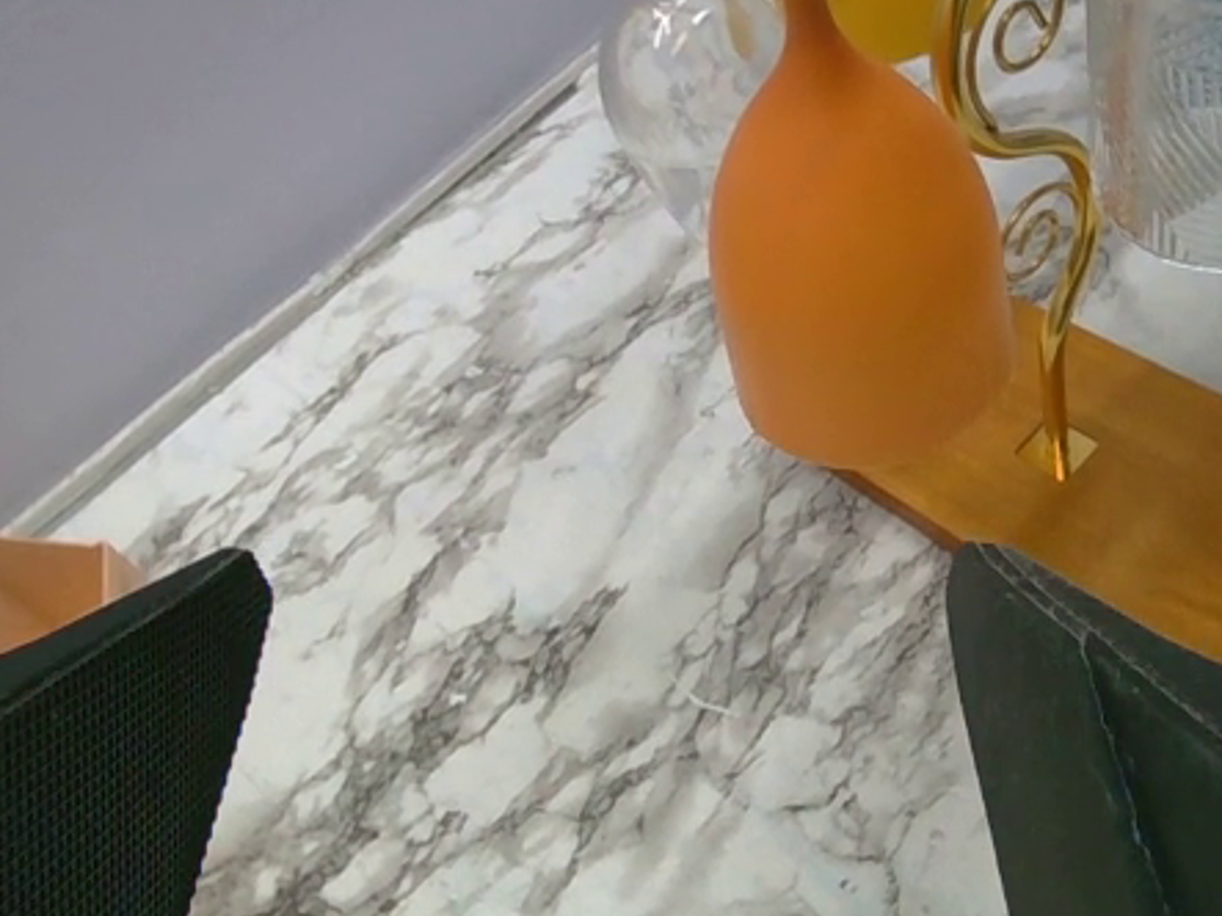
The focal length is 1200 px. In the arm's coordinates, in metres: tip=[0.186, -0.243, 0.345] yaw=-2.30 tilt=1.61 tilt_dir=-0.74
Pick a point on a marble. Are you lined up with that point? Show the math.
Marble: at (597, 840)
Where the gripper would land if lowered vertically: below the image
Gap right in the image: about -0.119 m
Gap up in the image: about 0.112 m
Image right, in the arm's axes = (cos(yaw), sin(yaw)) = (cos(-2.30), sin(-2.30)) = (-0.666, -0.746)
Image up, in the arm's axes = (-sin(yaw), cos(yaw)) = (0.746, -0.666)
Move = gap right * image right + gap up * image up = -0.119 * (-0.666, -0.746) + 0.112 * (0.746, -0.666) = (0.163, 0.014) m
New position = tip + move = (0.186, -0.243) + (0.163, 0.014) = (0.349, -0.229) m
Length of the move = sqrt(0.163^2 + 0.014^2) = 0.164 m
Lined up (within 0.02 m)? 0.164 >= 0.02, so no
